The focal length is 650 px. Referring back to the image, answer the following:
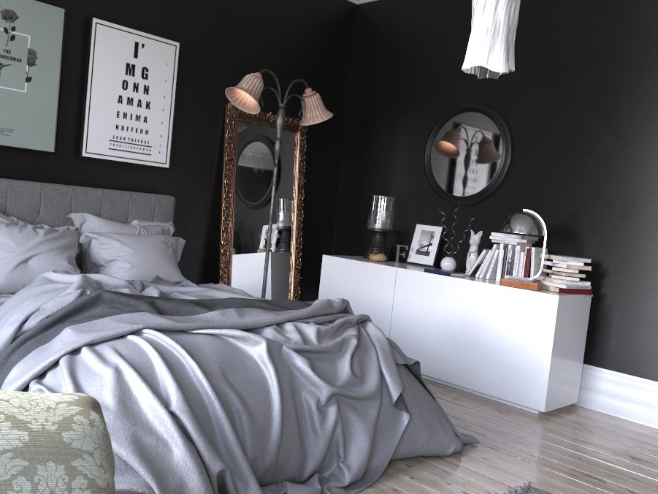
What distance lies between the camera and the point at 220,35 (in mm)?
5789

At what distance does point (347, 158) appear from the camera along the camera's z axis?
6.96 meters

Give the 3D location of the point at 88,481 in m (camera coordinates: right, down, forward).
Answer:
(-0.37, 0.36, 0.98)

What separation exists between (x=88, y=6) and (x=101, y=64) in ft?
1.43

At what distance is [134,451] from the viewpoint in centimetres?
236

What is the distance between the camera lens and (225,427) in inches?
104

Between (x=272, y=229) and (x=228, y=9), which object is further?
(x=272, y=229)

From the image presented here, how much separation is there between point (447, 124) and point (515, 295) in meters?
1.96

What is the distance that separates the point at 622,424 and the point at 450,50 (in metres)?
3.54

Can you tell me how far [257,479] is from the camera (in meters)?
2.80

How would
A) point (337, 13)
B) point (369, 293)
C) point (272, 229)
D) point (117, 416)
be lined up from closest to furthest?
point (117, 416) → point (369, 293) → point (272, 229) → point (337, 13)

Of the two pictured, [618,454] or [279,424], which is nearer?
[279,424]

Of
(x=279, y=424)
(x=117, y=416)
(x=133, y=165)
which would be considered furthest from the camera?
(x=133, y=165)

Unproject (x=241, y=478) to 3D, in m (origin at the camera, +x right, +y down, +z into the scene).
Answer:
(-0.35, 0.93, 2.59)

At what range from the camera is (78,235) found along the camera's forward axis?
4.62 metres

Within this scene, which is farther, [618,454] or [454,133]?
[454,133]

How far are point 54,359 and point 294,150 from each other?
416cm

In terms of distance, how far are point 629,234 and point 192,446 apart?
12.3 ft

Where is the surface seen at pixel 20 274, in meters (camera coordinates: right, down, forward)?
(-1.92, 0.17, 4.03)

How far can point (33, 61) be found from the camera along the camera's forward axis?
4.66m

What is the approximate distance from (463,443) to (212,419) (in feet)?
5.90

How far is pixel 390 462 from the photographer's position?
11.4 feet

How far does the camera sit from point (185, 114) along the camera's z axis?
5625 mm
